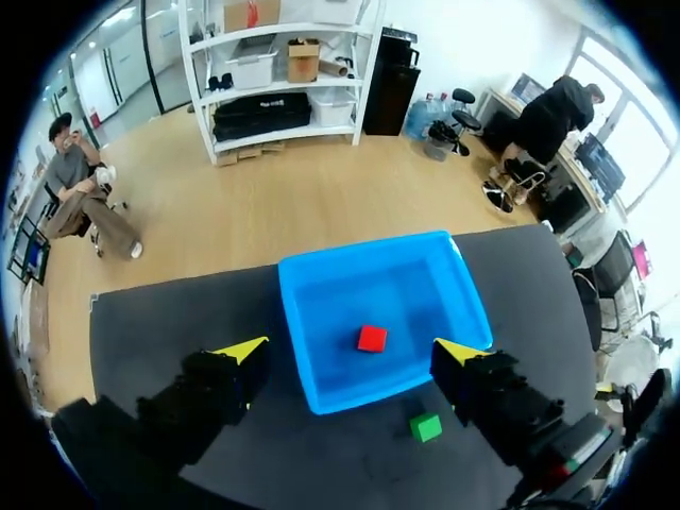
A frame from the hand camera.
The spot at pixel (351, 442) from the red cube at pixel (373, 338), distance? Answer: approx. 5.7 in
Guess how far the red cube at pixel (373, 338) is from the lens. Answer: approx. 9.7 in
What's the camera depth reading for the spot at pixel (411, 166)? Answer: approx. 62.3 in
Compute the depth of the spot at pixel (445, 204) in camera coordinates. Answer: approx. 57.4 in
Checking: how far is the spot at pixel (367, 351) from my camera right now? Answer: approx. 9.8 in
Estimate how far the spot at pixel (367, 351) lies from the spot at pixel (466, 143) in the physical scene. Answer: approx. 99.2 in
